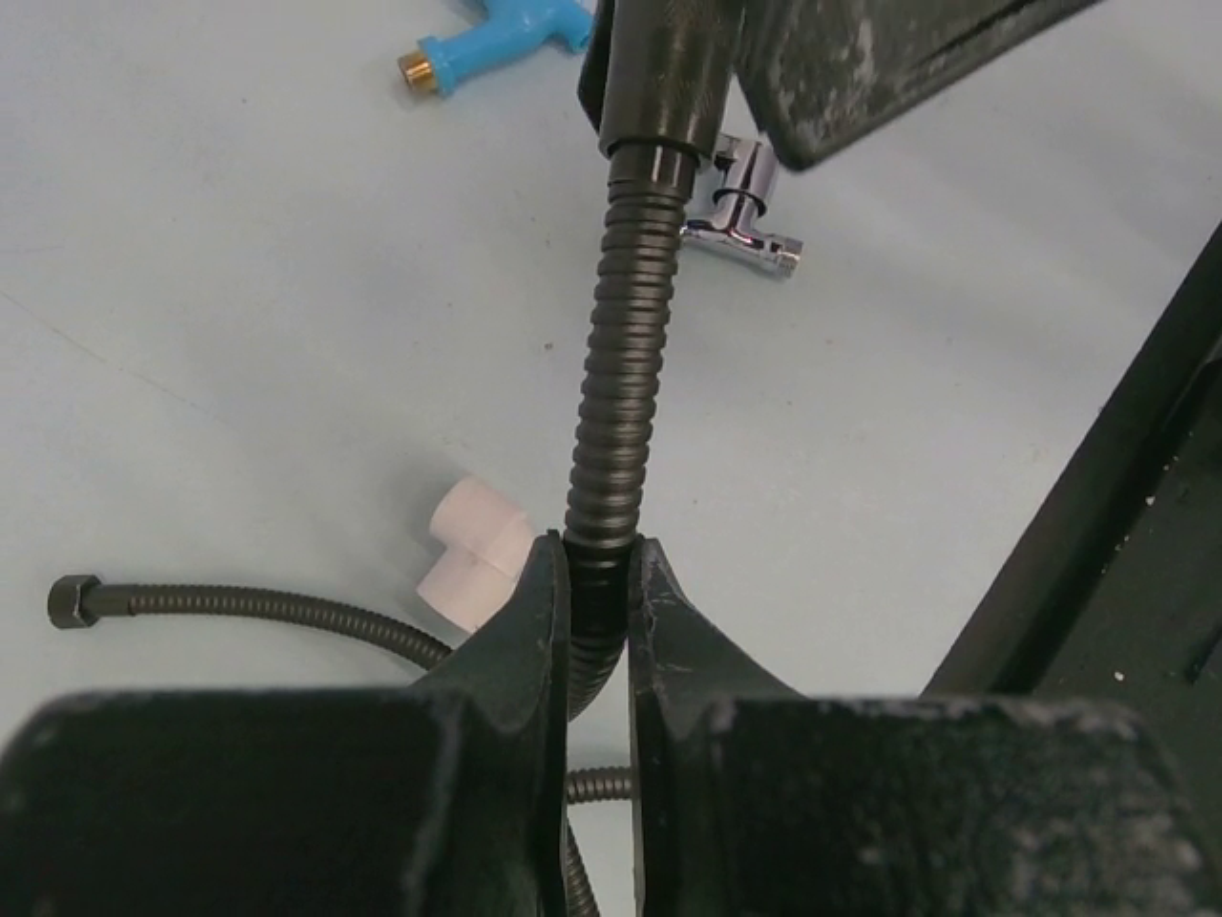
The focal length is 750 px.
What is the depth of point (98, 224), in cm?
38.6
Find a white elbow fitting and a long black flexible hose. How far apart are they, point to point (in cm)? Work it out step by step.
White elbow fitting: at (485, 533), depth: about 33.1 cm
Long black flexible hose: at (340, 619), depth: about 33.8 cm
Difference in the image plane: about 7.8 cm
Depth difference = 33.8 - 33.1 = 0.7 cm
Straight-line distance = sqrt(difference in the image plane^2 + depth difference^2) = sqrt(7.8^2 + 0.7^2) = 7.8 cm
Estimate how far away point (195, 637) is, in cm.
34.8
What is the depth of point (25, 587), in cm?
34.9
